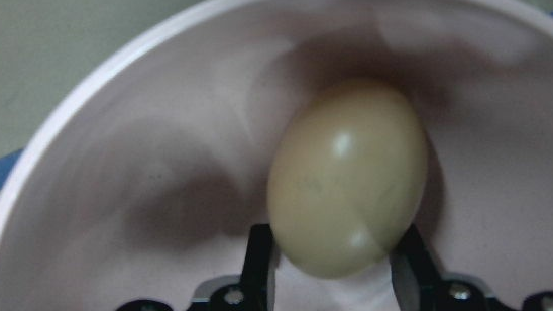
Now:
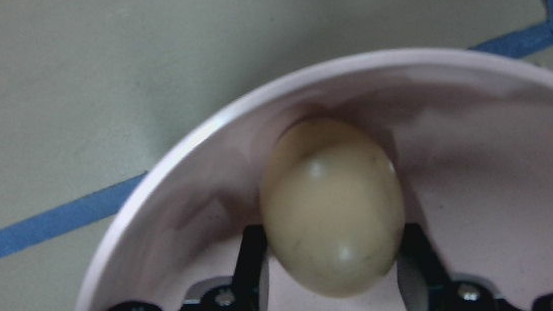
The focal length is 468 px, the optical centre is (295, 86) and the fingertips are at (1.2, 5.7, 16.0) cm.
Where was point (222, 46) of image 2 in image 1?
out of view
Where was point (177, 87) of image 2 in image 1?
[111, 29]
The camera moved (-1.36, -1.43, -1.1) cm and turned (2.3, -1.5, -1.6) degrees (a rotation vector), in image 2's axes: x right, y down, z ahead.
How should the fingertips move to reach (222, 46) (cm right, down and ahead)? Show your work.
Same point in image 1: out of view, so can't triangulate
Depth by eye ≈ 16.6 cm
Right of the camera = (x - centre x) × depth / focal length = (222 - 295) × 16.6 / 468 = -2.6 cm
Down from the camera = (y - centre y) × depth / focal length = (46 - 86) × 16.6 / 468 = -1.4 cm
From the fingertips = (right, down, depth) - fingertips = (-2.6, -1.4, 16.6) - (1.2, 5.7, 16.0) = (-3.8, -7.1, 0.6) cm
Between the fingers? no
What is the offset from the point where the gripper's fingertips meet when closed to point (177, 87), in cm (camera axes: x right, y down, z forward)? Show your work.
Same point in image 1: (111, 29)
Lens distortion: small
Without the rotation = (111, 29) rotated by (-2.3, 1.5, 1.6) degrees = (127, 44)
Shift in x = 127 - 177 = -50 px
Pixels from centre = 127 - 295 = -168 px
Depth = (focal length × move right - pixels from centre × move ahead) / shift = (468 × (-1.36) - (-168) × (-1.1)) / (-50) = (-636.48 - 184.8) / (-50) = -821.28 / (-50) = 16.4 cm
Right of the camera = (x - centre x) × depth / focal length = (177 - 295) × 16.4 / 468 = -4.1 cm
Down from the camera = (y - centre y) × depth / focal length = (87 - 86) × 16.4 / 468 = 0.0 cm
From the fingertips = (right, down, depth) - fingertips = (-4.1, 0.0, 16.4) - (1.2, 5.7, 16.0) = (-5.3, -5.7, 0.4) cm
Between the fingers? no
